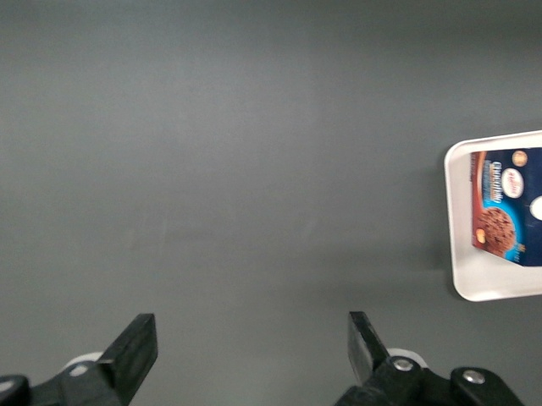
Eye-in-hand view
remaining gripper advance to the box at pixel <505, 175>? Around 0.279 meters to go.
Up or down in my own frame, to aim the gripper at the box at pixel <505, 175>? You'd move up.
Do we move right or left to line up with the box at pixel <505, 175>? The answer is right.
